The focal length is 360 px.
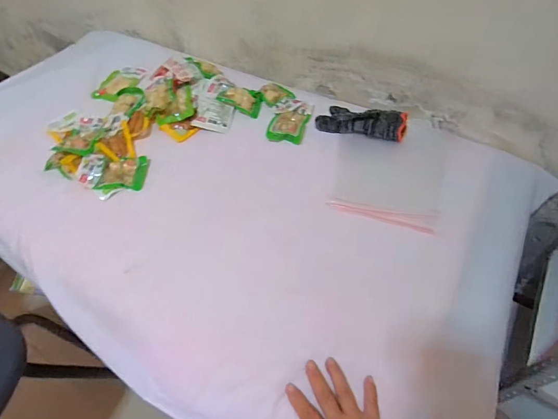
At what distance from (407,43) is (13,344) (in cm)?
86.1

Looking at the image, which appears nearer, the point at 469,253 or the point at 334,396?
the point at 334,396

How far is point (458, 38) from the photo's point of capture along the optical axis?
0.606 metres

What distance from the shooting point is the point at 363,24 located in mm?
658

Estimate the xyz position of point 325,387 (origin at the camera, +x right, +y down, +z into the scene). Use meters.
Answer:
(0.057, 0.218, 0.436)

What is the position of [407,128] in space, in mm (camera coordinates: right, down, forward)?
(252, -158, 696)

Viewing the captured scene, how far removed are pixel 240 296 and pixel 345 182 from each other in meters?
0.266

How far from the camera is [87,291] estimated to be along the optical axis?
0.568 meters

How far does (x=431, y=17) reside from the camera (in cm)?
60.9

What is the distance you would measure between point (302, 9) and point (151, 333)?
2.138ft

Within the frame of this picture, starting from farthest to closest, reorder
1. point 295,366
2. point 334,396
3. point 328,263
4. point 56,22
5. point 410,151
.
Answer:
point 56,22
point 410,151
point 328,263
point 295,366
point 334,396

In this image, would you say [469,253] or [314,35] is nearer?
[469,253]

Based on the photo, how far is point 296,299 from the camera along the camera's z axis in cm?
51.5

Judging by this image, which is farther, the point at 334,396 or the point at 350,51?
the point at 350,51

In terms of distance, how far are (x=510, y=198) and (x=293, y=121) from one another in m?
0.418

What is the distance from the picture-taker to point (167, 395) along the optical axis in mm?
497

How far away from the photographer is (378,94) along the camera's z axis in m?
0.732

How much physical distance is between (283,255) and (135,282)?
239 mm

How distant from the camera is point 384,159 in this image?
66.3 centimetres

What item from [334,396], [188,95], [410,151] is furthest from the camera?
[188,95]

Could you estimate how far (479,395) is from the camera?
453 millimetres

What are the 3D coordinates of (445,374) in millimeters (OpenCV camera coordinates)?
(211, 208, 449)

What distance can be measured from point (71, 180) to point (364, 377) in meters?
0.591
